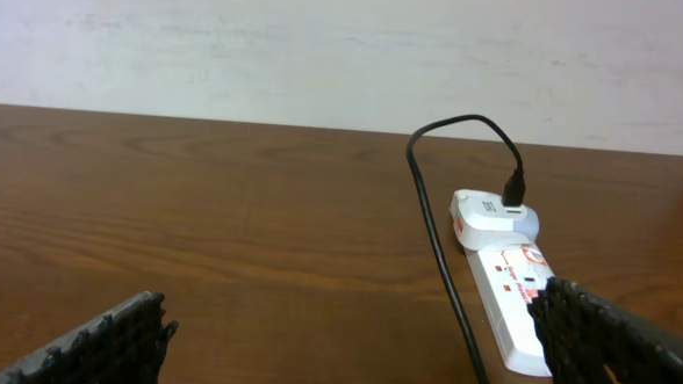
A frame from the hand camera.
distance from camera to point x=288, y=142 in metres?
0.562

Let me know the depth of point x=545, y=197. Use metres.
0.466

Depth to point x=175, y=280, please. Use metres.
0.322

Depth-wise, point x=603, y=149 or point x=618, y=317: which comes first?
point x=618, y=317

